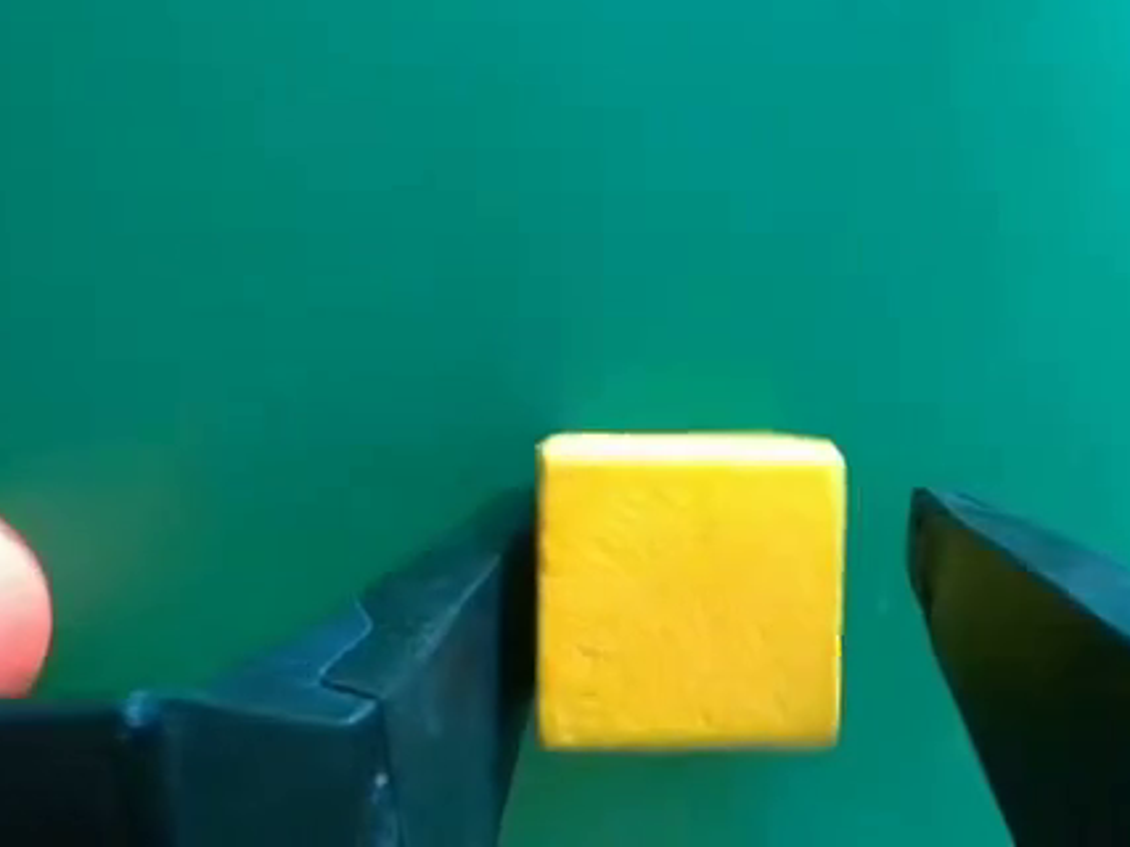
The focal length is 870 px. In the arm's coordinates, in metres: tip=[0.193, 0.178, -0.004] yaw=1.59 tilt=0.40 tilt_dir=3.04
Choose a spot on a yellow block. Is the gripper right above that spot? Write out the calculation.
Yellow block: pixel (689, 517)
Spot straight below the gripper: (748, 522)
Gap right in the picture: about -0.010 m
Gap up in the picture: about 0.004 m
Picture right, in the arm's axes = (cos(yaw), sin(yaw)) = (cos(1.59), sin(1.59)) = (-0.019, 1.000)
Picture up, in the arm's axes = (-sin(yaw), cos(yaw)) = (-1.000, -0.019)
Move = gap right * picture right + gap up * picture up = -0.010 * (-0.019, 1.000) + 0.004 * (-1.000, -0.019) = (-0.004, -0.010) m
Target = tip + move = (0.193, 0.178) + (-0.004, -0.010) = (0.189, 0.168) m
Length of the move = sqrt((-0.004)^2 + (-0.010)^2) = 0.011 m
Lined up (within 0.02 m)? 0.011 < 0.02, so yes
